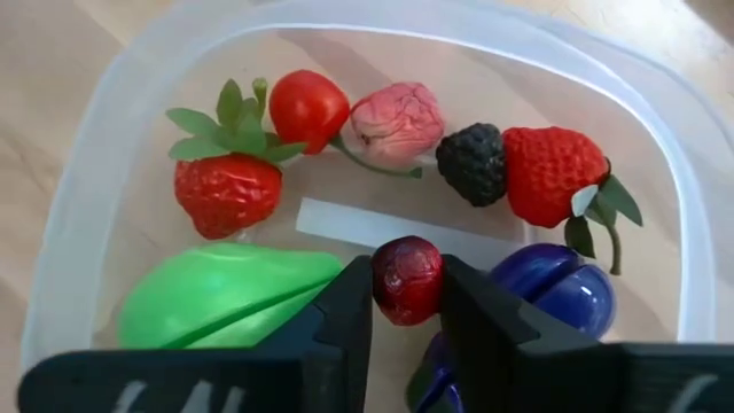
**Question:** Please tell me the depth of the dark red berry near <407, 279> as seen from the camera. (in centimetres) Roughly is fine. Just the number.
**Answer:** 10

**Question:** What's the as-the-crow-flies distance from the dark red berry near <407, 279> to pixel <595, 82>? (in centimetres) Roughly is fine. Just the number.
**Answer:** 11

**Question:** Say the depth of pixel <377, 269>. (in centimetres) Roughly is fine. Just the number.
**Answer:** 10

**Question:** How distant is pixel <345, 160> from pixel <646, 207>? (in centimetres) Roughly is fine. Just the number.
**Answer:** 12

**Question:** distance from camera to pixel <646, 207>? (in centimetres) Roughly is fine. Just the number.
**Answer:** 15

